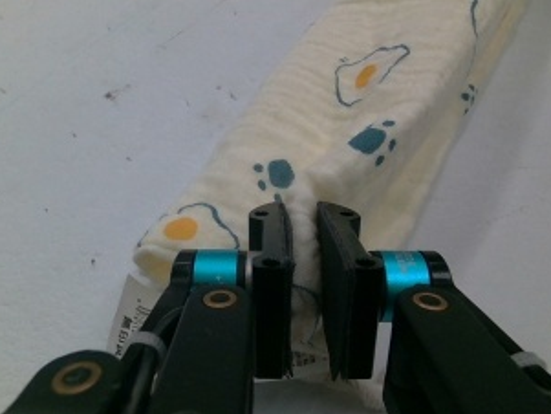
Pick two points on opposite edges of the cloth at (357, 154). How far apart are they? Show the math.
Real span ≈ 8.5 cm
Edges: (262, 88), (423, 200)
Span in the image = sqrt((423 - 262)^2 + (200 - 88)^2) = 196 px
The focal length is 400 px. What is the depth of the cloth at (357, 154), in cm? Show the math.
Depth = focal length * real span / span in the image = 400 * 8.5 / 196 = 17.3 cm
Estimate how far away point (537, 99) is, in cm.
17.1
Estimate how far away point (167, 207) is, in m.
0.147
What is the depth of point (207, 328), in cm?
6.4
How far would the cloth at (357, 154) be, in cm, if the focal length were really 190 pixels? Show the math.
Depth = focal length * real span / span in the image = 190 * 8.5 / 196 = 8.2 cm
